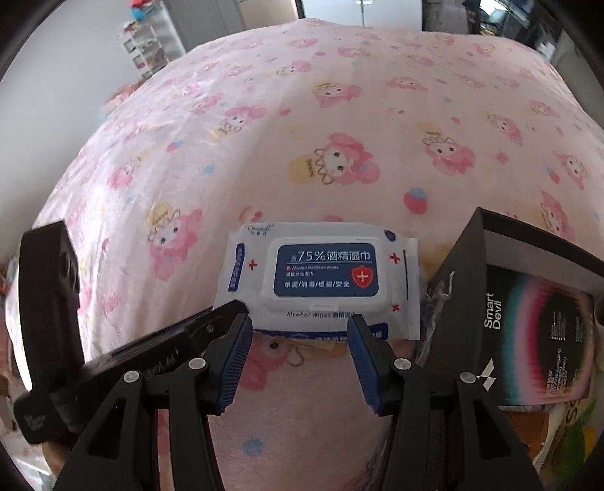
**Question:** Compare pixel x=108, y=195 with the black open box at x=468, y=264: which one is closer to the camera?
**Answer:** the black open box at x=468, y=264

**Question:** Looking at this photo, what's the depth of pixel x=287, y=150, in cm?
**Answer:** 26.1 centimeters

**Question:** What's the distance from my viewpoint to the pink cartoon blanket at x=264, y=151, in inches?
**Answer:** 10.5 inches

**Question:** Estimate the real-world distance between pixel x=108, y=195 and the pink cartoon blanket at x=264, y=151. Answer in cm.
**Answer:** 28.7 centimeters

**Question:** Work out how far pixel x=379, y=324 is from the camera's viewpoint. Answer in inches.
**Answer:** 6.2 inches

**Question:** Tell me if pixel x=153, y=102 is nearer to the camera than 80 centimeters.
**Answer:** yes

